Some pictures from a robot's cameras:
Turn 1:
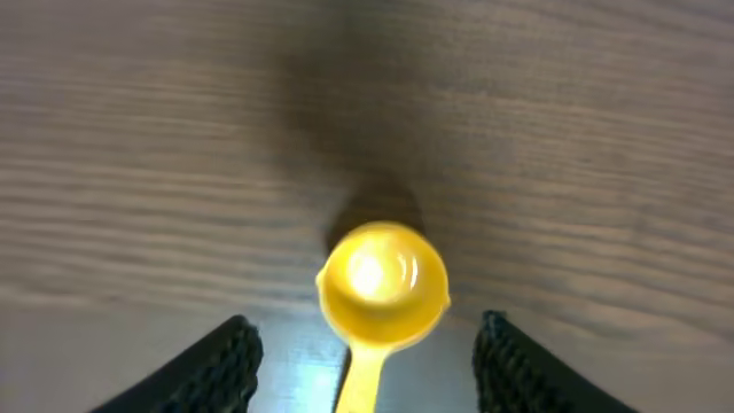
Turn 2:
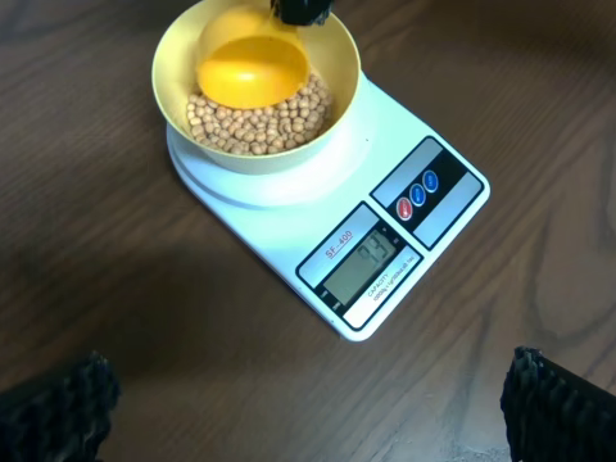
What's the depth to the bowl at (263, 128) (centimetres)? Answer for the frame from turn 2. ~26.2 centimeters.
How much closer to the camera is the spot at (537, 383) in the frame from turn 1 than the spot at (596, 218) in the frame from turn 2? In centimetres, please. 23.7 centimeters.
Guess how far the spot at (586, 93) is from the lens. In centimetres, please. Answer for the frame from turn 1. ~22.7 centimeters.
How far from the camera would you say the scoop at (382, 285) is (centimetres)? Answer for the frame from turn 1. ~20.6 centimeters.
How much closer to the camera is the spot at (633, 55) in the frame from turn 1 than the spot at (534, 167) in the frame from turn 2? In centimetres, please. 9.0 centimeters.
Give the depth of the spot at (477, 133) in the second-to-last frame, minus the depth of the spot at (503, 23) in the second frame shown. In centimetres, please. -14.9 centimeters.
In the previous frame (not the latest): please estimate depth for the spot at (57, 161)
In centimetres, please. ~20.9 centimeters.
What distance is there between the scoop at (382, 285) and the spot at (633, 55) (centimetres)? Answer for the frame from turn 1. ~20.9 centimeters.
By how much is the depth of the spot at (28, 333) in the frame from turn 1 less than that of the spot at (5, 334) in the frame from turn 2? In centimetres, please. 4.9 centimeters.
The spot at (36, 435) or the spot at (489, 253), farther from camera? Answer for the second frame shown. The spot at (489, 253).
